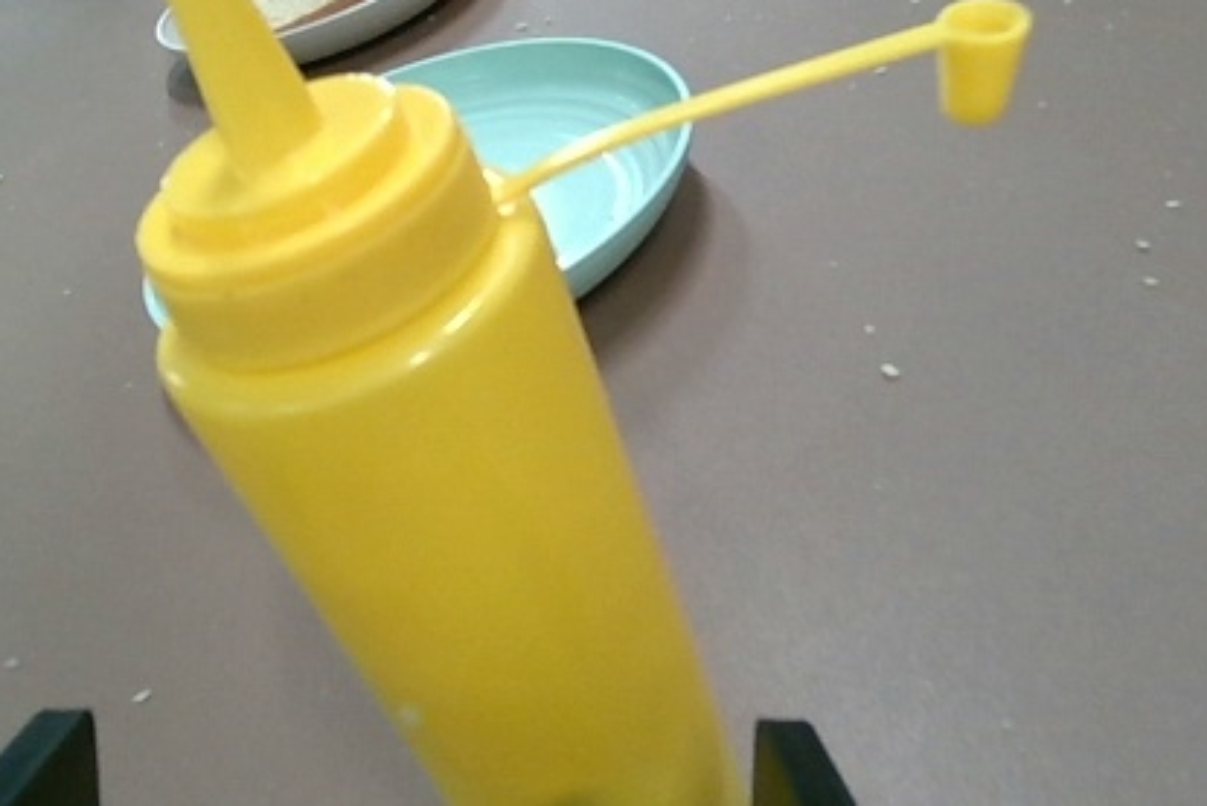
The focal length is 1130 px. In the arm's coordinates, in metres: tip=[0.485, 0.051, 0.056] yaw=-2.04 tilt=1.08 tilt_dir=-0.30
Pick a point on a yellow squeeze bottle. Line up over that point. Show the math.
Yellow squeeze bottle: at (376, 359)
Where the gripper would land: (436, 743)
Offset right in the picture ≈ 0.022 m (as if seen from straight overhead; perspective puts the point's pixel left of the landing spot)
Offset up in the picture ≈ -0.010 m (as if seen from straight overhead; perspective puts the point's pixel above the landing spot)
Picture right, in the arm's axes = (cos(yaw), sin(yaw)) = (cos(-2.04), sin(-2.04)) = (-0.452, -0.892)
Picture up, in the arm's axes = (-sin(yaw), cos(yaw)) = (0.892, -0.452)
Move = offset right · picture right + offset up · picture up = 0.022 · (-0.452, -0.892) + (-0.010) · (0.892, -0.452) = (-0.019, -0.015) m
Goal = tip + move = (0.485, 0.051) + (-0.019, -0.015) = (0.466, 0.036) m
Length of the move = √((-0.019)² + (-0.015)²) = 0.024 m
Lined up before moving (within 0.02 m)? 0.024 ≥ 0.02, so no
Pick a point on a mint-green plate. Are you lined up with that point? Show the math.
Mint-green plate: at (524, 97)
Where the gripper would land: (436, 743)
Offset right in the picture ≈ 0.007 m
Offset up in the picture ≈ 0.321 m
Picture right, in the arm's axes = (cos(yaw), sin(yaw)) = (cos(-2.04), sin(-2.04)) = (-0.452, -0.892)
Picture up, in the arm's axes = (-sin(yaw), cos(yaw)) = (0.892, -0.452)
Move = offset right · picture right + offset up · picture up = 0.007 · (-0.452, -0.892) + 0.321 · (0.892, -0.452) = (0.283, -0.151) m
Goal = tip + move = (0.485, 0.051) + (0.283, -0.151) = (0.768, -0.100) m
Length of the move = √(0.283² + (-0.151)²) = 0.321 m
Lined up (within 0.02 m)? 0.321 ≥ 0.02, so no
